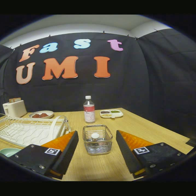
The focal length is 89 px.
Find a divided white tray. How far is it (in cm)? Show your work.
Location: (111, 113)
Opposite edges: (99, 113), (123, 113)
Apparent size = 123 - 99 = 24 px
Actual size ~ 16.5 cm
Depth = focal length * actual size / apparent size = 89 * 16.5 / 24 = 61.2 cm
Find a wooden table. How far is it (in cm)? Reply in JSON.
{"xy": [108, 166], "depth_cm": 17.3}
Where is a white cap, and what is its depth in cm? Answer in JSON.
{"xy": [88, 97], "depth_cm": 46.6}
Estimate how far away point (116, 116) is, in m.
0.553
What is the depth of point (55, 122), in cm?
22.3
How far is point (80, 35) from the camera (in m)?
0.700
